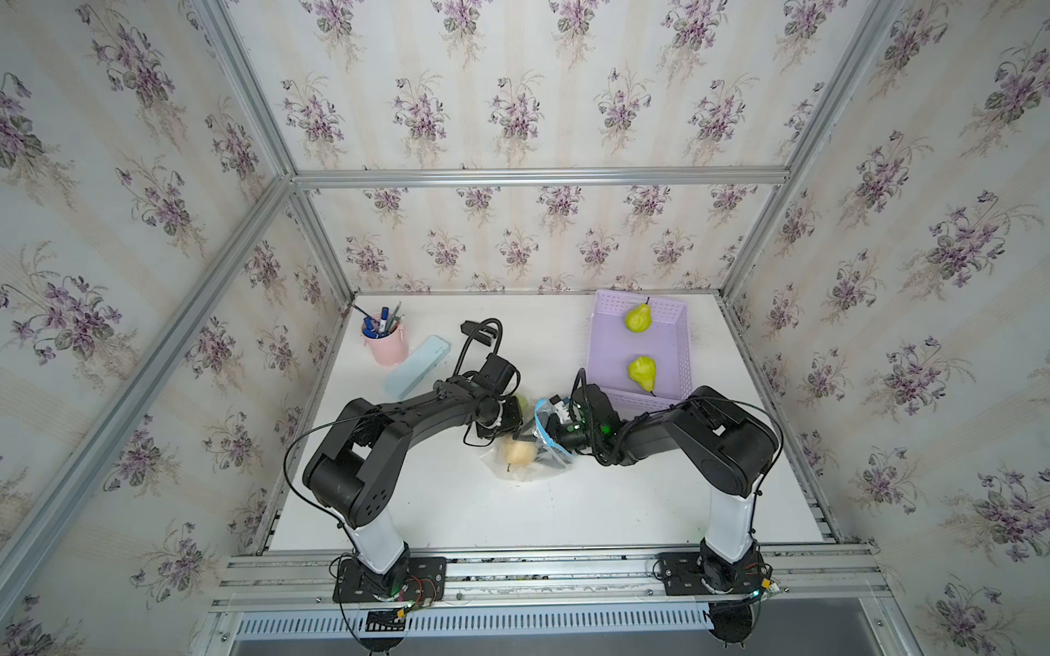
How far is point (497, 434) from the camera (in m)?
0.820
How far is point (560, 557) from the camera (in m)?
0.782
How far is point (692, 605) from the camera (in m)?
0.726
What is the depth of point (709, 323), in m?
1.167
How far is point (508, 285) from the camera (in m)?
1.248
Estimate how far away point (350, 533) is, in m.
0.538
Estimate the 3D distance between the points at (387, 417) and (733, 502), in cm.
48.1
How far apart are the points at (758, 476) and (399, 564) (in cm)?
56.2
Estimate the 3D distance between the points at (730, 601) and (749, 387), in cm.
50.8
